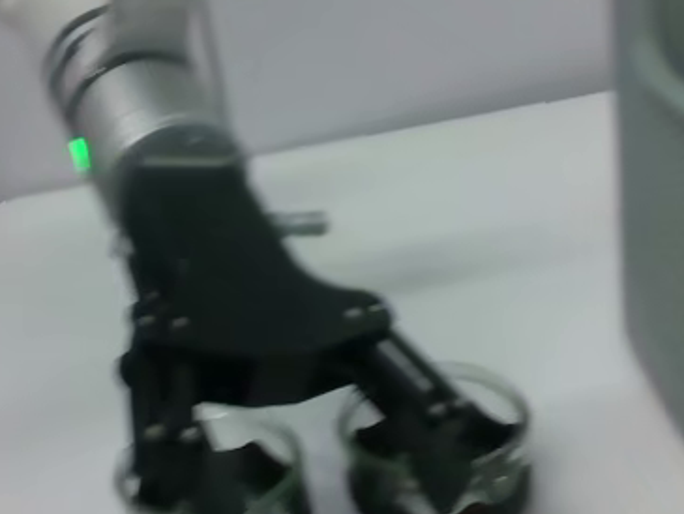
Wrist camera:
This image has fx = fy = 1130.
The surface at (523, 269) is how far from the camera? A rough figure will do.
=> That's 64 cm.
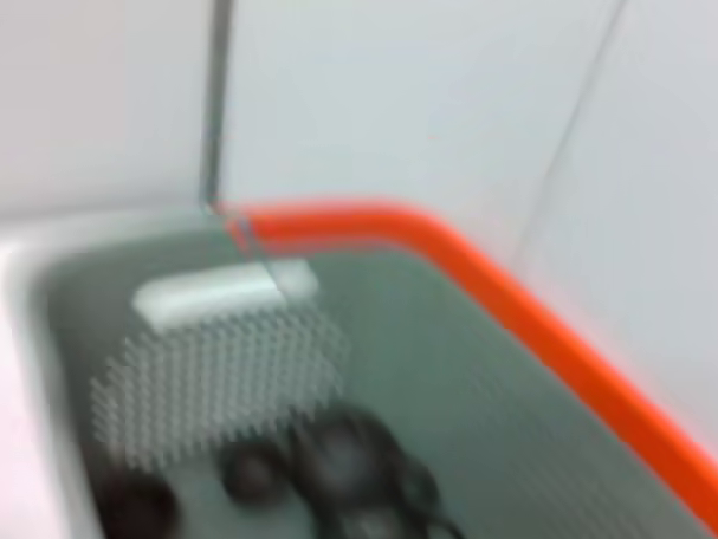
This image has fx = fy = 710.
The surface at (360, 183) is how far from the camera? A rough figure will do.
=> That's 57 cm.
